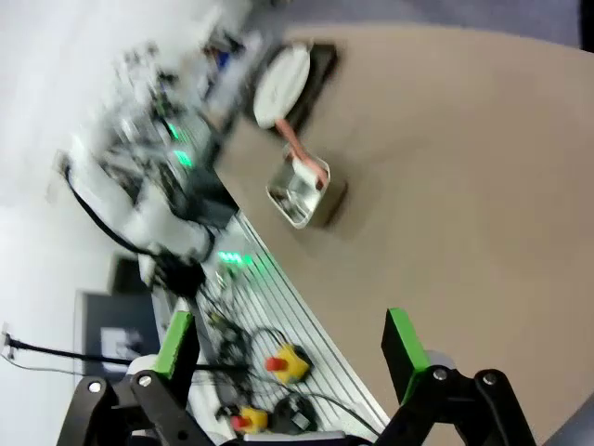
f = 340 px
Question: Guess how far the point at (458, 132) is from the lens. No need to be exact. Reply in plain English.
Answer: I'd estimate 45cm.

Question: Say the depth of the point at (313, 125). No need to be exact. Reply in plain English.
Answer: About 76cm from the camera.

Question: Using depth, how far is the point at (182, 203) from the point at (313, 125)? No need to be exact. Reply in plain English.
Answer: ~154cm

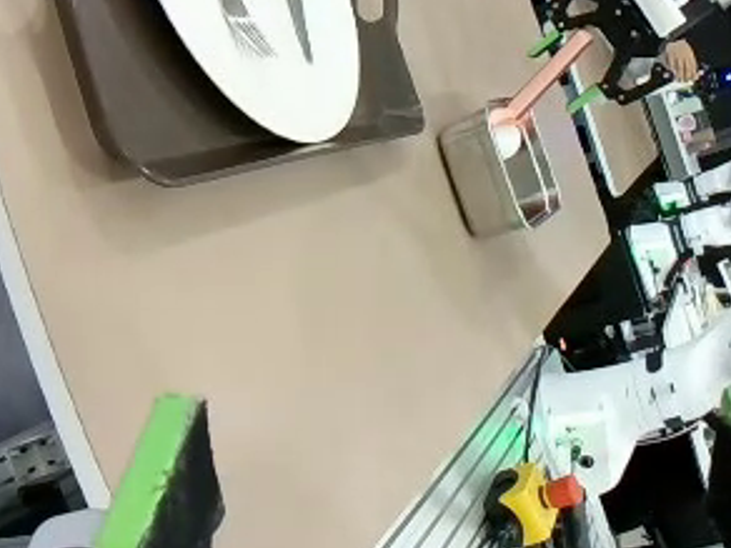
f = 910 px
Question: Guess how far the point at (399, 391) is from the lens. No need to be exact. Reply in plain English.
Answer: I'd estimate 62cm.

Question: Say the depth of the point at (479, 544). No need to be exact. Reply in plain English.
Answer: About 100cm from the camera.

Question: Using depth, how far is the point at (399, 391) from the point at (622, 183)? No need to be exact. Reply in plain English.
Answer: ~193cm

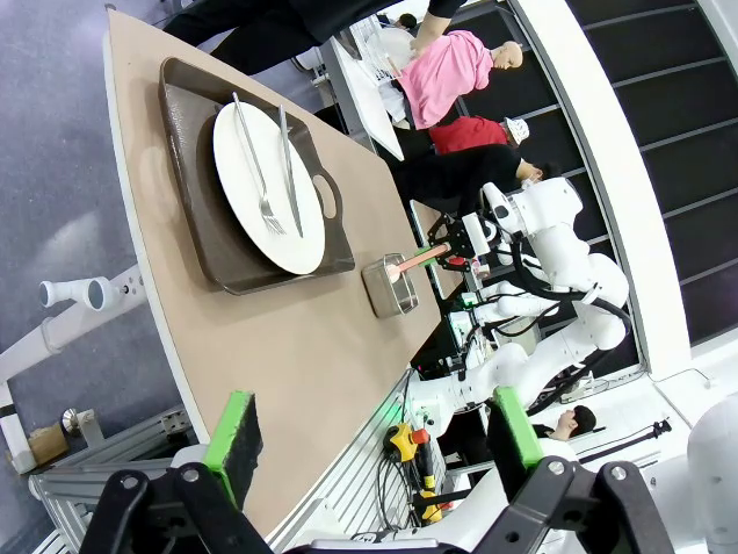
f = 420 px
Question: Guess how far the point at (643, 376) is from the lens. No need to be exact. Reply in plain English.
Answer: I'd estimate 446cm.

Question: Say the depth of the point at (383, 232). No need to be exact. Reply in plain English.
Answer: About 107cm from the camera.

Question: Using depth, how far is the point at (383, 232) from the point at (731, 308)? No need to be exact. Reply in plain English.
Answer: ~536cm

